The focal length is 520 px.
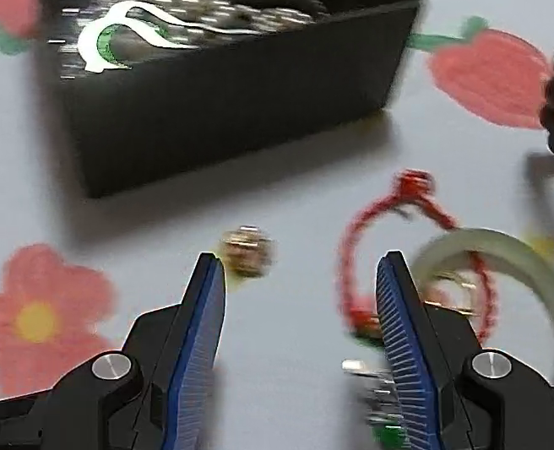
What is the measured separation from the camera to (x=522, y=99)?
0.747 feet

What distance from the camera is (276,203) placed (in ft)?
0.605

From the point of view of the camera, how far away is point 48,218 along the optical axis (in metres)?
0.171

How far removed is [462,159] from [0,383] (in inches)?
7.46

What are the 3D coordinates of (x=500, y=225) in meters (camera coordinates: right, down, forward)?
(0.085, 0.002, 0.188)

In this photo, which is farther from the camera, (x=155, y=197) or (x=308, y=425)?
(x=155, y=197)

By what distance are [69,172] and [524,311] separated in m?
0.172

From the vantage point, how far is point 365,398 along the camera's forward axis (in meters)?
0.150

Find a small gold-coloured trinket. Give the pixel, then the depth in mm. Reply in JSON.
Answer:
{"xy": [249, 250], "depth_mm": 172}

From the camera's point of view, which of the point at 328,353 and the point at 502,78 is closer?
the point at 328,353

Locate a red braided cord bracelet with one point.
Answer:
[388, 223]

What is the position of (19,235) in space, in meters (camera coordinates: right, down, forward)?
(-0.090, 0.007, 0.166)

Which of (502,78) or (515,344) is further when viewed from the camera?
(502,78)

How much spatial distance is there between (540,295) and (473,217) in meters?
0.040

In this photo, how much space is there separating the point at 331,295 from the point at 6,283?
0.353 ft

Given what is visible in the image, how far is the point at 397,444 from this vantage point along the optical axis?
0.142 meters

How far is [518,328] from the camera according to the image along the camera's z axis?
0.543 ft

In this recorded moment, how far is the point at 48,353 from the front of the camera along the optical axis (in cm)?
14.7

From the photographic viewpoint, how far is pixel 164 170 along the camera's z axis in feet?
0.587

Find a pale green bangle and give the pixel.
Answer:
(515,265)
